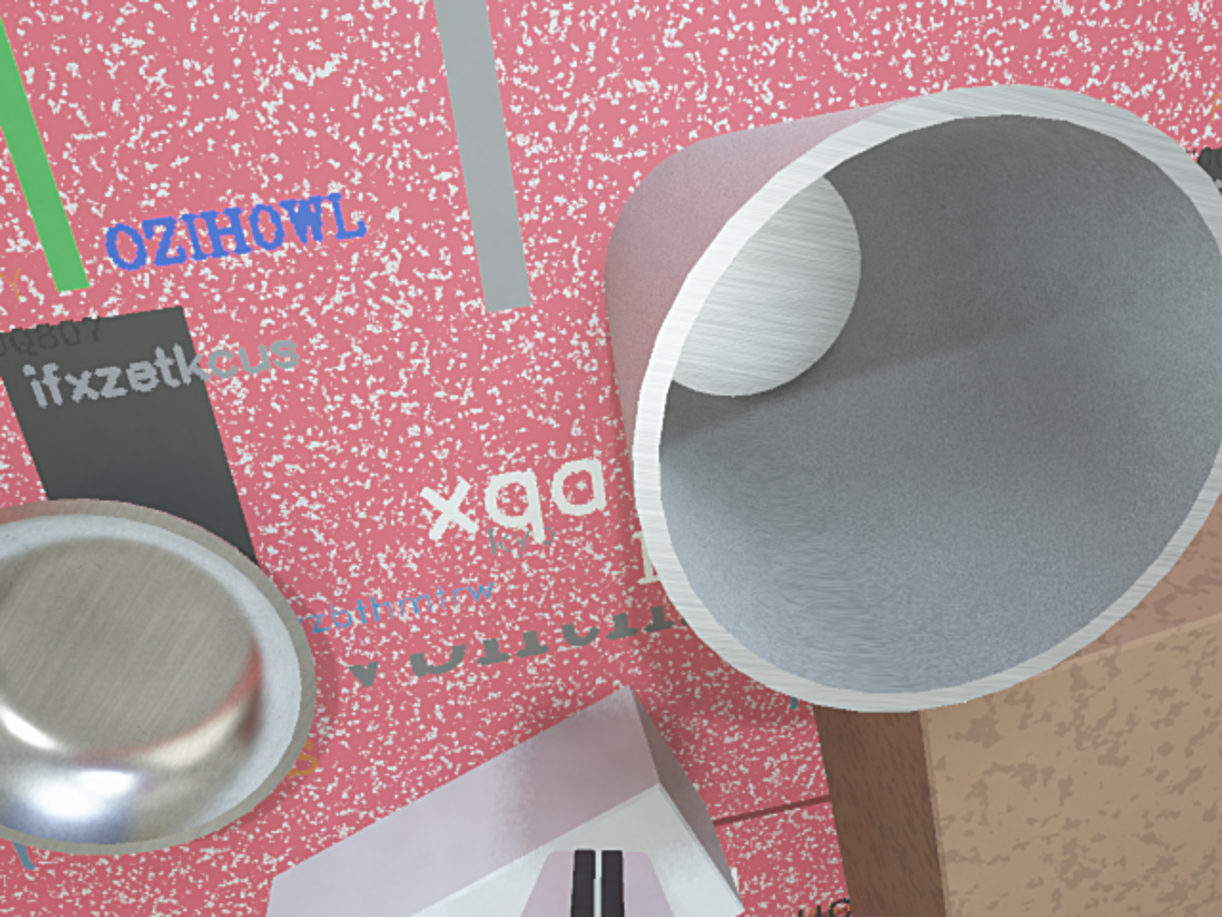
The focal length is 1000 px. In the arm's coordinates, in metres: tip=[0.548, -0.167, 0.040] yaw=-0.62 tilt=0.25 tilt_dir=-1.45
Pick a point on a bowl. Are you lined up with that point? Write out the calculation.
Bowl: at (140, 679)
Going straight down, the gripper lands at: (517, 482)
Gap right in the image ≈ -0.080 m
Gap up in the image ≈ -0.039 m
Image right, in the arm's axes = (cos(yaw), sin(yaw)) = (cos(-0.62), sin(-0.62)) = (0.814, -0.581)
Image up, in the arm's axes = (-sin(yaw), cos(yaw)) = (0.581, 0.814)
Move = gap right * image right + gap up * image up = -0.080 * (0.814, -0.581) + (-0.039) * (0.581, 0.814) = (-0.088, 0.015) m
Goal = tip + move = (0.548, -0.167) + (-0.088, 0.015) = (0.460, -0.152) m
Length of the move = sqrt((-0.088)^2 + 0.015^2) = 0.089 m
Lined up (within 0.02 m)? 0.089 >= 0.02, so no
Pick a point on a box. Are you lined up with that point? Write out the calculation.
Box: at (520, 820)
Going straight down, the gripper lands at: (517, 482)
Gap right in the image ≈ -0.003 m
Gap up in the image ≈ -0.068 m
Image right, in the arm's axes = (cos(yaw), sin(yaw)) = (cos(-0.62), sin(-0.62)) = (0.814, -0.581)
Image up, in the arm's axes = (-sin(yaw), cos(yaw)) = (0.581, 0.814)
Move = gap right * image right + gap up * image up = -0.003 * (0.814, -0.581) + (-0.068) * (0.581, 0.814) = (-0.042, -0.054) m
Goal = tip + move = (0.548, -0.167) + (-0.042, -0.054) = (0.506, -0.221) m
Length of the move = sqrt((-0.042)^2 + (-0.054)^2) = 0.068 m
Lined up (within 0.02 m)? 0.068 >= 0.02, so no
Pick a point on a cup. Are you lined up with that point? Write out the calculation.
Cup: at (919, 386)
Going straight down, the gripper lands at: (517, 482)
Gap right in the image ≈ 0.071 m
Gap up in the image ≈ 0.031 m
Image right, in the arm's axes = (cos(yaw), sin(yaw)) = (cos(-0.62), sin(-0.62)) = (0.814, -0.581)
Image up, in the arm's axes = (-sin(yaw), cos(yaw)) = (0.581, 0.814)
Move = gap right * image right + gap up * image up = 0.071 * (0.814, -0.581) + 0.031 * (0.581, 0.814) = (0.076, -0.016) m
Goal = tip + move = (0.548, -0.167) + (0.076, -0.016) = (0.624, -0.183) m
Length of the move = sqrt(0.076^2 + (-0.016)^2) = 0.078 m
Lined up (within 0.02 m)? 0.078 >= 0.02, so no
